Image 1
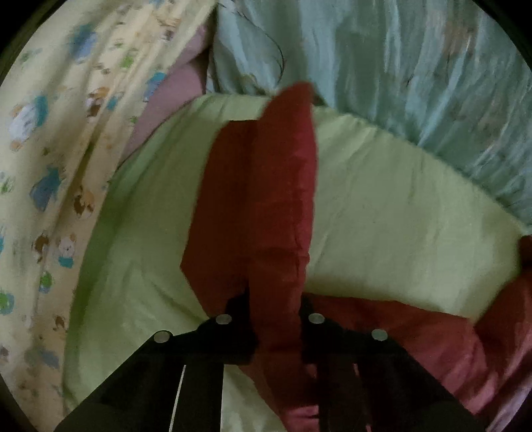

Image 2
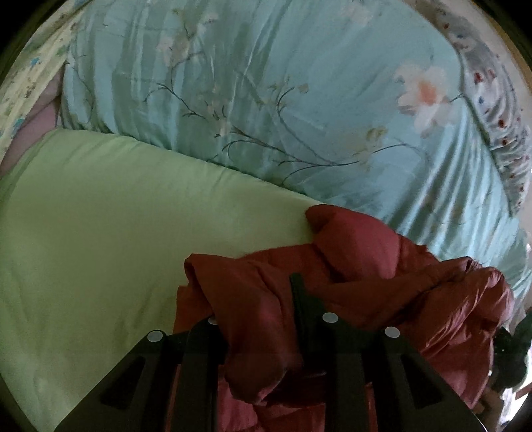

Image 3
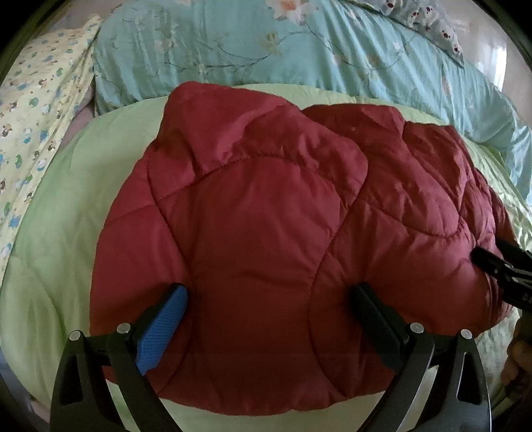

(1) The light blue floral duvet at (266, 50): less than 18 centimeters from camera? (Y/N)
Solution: N
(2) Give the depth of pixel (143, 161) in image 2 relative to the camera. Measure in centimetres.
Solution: The camera's distance to pixel (143, 161) in image 2 comes out to 26.2 centimeters.
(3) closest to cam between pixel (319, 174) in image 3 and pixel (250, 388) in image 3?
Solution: For pixel (319, 174) in image 3 versus pixel (250, 388) in image 3, closer to the camera is pixel (250, 388) in image 3.
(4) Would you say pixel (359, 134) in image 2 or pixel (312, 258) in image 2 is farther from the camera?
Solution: In terms of distance to the camera, between pixel (359, 134) in image 2 and pixel (312, 258) in image 2 the larger belongs to pixel (359, 134) in image 2.
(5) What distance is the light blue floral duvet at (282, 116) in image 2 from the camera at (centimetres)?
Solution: The camera sees the light blue floral duvet at (282, 116) in image 2 at a depth of 22.7 centimeters.
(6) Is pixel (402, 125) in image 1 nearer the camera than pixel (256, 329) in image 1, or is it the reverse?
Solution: Between pixel (402, 125) in image 1 and pixel (256, 329) in image 1, the one closer to the camera is pixel (256, 329) in image 1.
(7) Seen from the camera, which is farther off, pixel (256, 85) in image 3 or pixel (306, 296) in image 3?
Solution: Of the two, pixel (256, 85) in image 3 and pixel (306, 296) in image 3, the farther is pixel (256, 85) in image 3.
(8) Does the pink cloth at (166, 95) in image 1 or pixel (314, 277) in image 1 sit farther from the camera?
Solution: Of the pink cloth at (166, 95) in image 1 and pixel (314, 277) in image 1, the more distant from the viewpoint is the pink cloth at (166, 95) in image 1.
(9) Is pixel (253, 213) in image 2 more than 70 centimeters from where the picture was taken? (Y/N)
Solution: N
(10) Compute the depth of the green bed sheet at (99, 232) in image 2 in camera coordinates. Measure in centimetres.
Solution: The depth of the green bed sheet at (99, 232) in image 2 is 18.1 centimeters.
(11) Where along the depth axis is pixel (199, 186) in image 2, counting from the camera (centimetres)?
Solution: Pixel (199, 186) in image 2 sits 27.0 centimeters from the camera.
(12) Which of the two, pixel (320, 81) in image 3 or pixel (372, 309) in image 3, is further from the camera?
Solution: Between pixel (320, 81) in image 3 and pixel (372, 309) in image 3, the object deeper in the scene is pixel (320, 81) in image 3.
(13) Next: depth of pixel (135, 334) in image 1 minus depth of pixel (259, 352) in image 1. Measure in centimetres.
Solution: The camera's distance to pixel (135, 334) in image 1 is greater than its distance to pixel (259, 352) in image 1 by 9.0 centimeters.
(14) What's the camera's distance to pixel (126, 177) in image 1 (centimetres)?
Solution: Relative to the camera, pixel (126, 177) in image 1 sits at a depth of 21.4 centimeters.
